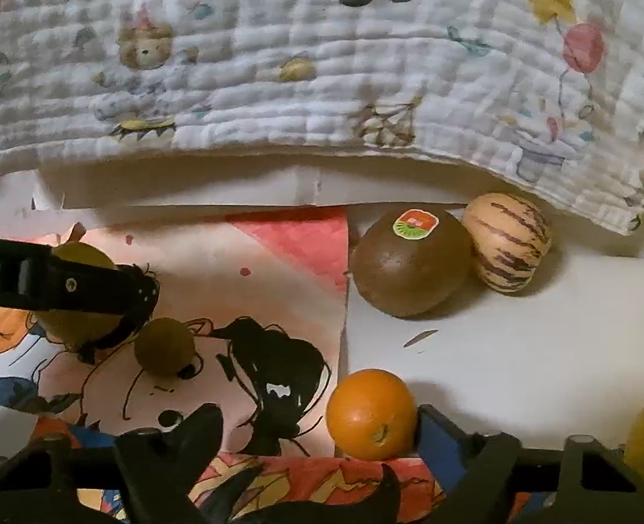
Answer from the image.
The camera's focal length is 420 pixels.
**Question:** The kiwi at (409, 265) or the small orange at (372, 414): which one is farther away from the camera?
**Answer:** Checking the kiwi at (409, 265) against the small orange at (372, 414), the farther from the camera turns out to be the kiwi.

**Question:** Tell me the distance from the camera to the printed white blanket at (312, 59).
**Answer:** The z-distance from the camera to the printed white blanket at (312, 59) is 18.8 centimeters.

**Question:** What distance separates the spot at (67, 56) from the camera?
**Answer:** The depth of the spot at (67, 56) is 17.7 centimeters.

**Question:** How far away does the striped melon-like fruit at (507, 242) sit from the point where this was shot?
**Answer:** The distance between the lens and the striped melon-like fruit at (507, 242) is 20.2 centimeters.

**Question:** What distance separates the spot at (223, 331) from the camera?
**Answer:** The spot at (223, 331) appears at a camera distance of 21.3 centimeters.

